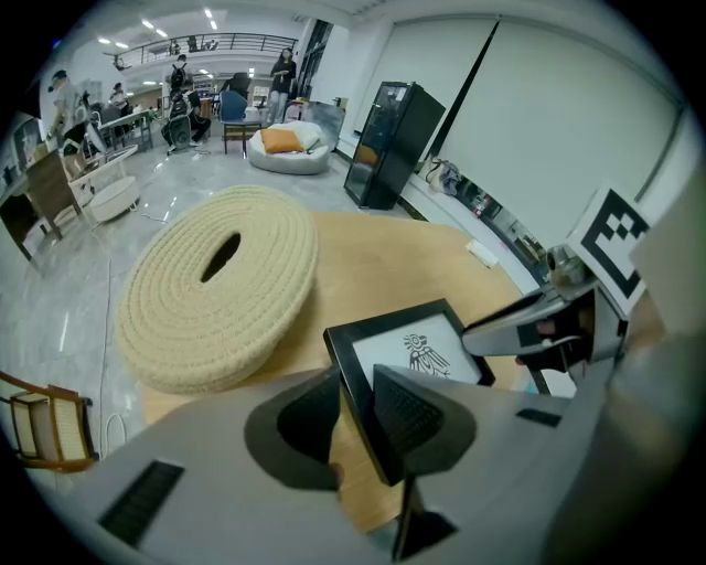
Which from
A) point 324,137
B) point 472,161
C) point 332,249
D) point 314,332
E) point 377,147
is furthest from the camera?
point 324,137

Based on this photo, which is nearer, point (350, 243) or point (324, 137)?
point (350, 243)

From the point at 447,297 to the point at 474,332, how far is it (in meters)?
0.184

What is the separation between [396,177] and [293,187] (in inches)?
34.50

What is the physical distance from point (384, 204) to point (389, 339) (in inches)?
60.91

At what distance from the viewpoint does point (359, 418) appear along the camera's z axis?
9.7 centimetres

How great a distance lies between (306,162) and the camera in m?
1.377

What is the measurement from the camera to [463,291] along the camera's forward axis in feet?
1.103

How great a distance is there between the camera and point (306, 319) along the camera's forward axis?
193 millimetres

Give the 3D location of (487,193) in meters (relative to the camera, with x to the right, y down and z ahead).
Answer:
(1.184, -0.810, 1.141)

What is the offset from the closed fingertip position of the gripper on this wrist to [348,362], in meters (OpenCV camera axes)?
(-0.012, 0.002, 0.001)

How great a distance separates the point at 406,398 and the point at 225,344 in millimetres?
95

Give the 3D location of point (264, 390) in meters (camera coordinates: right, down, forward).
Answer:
(-0.044, 0.052, 0.068)

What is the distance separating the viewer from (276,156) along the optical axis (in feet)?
4.094

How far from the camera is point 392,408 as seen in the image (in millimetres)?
80

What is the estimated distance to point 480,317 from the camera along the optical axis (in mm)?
304

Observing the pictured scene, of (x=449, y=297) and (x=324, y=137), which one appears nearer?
(x=449, y=297)

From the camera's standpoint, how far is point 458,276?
366 millimetres

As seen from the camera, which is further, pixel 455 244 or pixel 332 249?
pixel 455 244

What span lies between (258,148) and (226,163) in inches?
16.32

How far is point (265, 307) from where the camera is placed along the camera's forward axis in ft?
0.301

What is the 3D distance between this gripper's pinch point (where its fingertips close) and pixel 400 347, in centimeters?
3.6

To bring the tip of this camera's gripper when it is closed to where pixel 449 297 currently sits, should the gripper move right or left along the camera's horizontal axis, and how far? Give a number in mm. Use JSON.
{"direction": "right", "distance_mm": 183}

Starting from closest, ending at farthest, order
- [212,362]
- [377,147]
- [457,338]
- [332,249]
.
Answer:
[212,362]
[457,338]
[332,249]
[377,147]

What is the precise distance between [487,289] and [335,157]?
285.4 centimetres

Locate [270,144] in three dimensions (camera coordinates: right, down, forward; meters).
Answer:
(-0.792, -1.344, 1.213)

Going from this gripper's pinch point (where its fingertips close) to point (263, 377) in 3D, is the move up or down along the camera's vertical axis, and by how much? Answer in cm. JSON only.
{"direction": "down", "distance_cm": 4.0}
